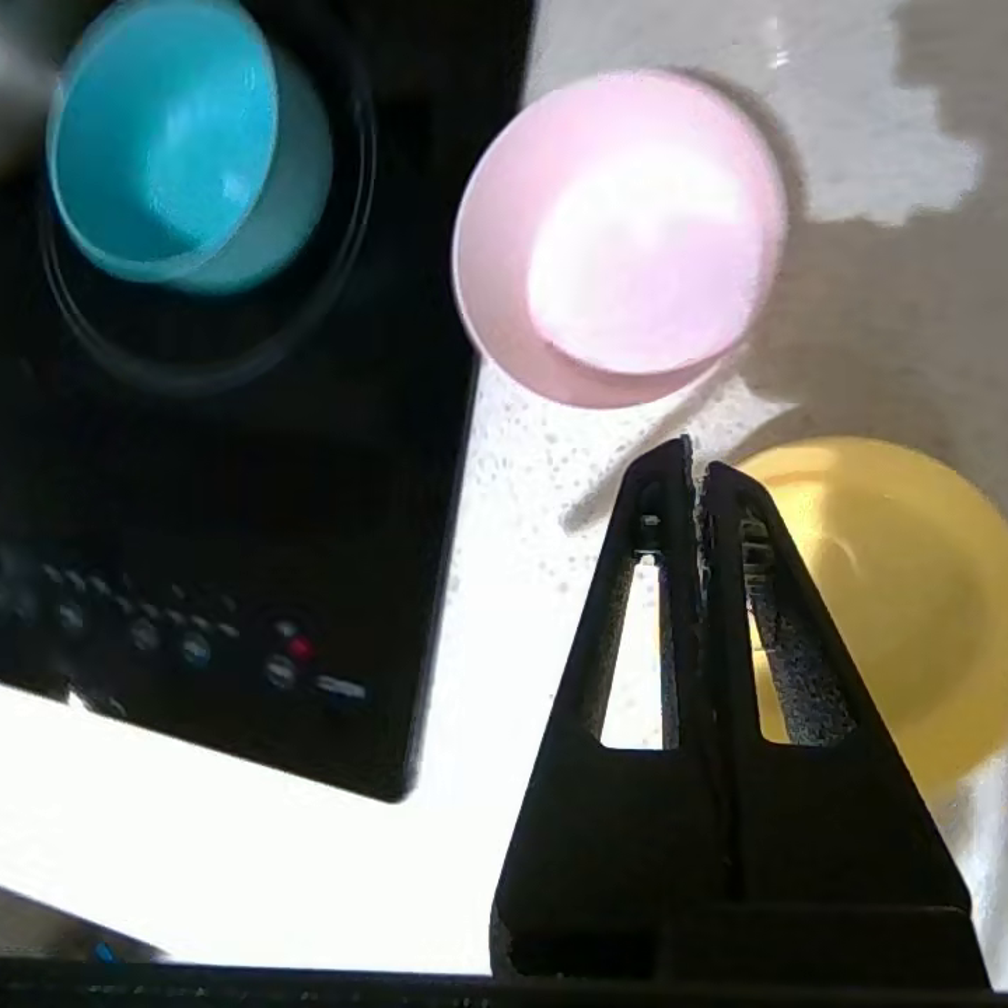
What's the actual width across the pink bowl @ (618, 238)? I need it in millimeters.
approx. 122 mm
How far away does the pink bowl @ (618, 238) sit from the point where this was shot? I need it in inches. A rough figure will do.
approx. 14 in
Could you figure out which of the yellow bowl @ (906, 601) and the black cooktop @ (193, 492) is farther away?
the black cooktop
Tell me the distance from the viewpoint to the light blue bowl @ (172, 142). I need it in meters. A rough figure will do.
approx. 0.42 m
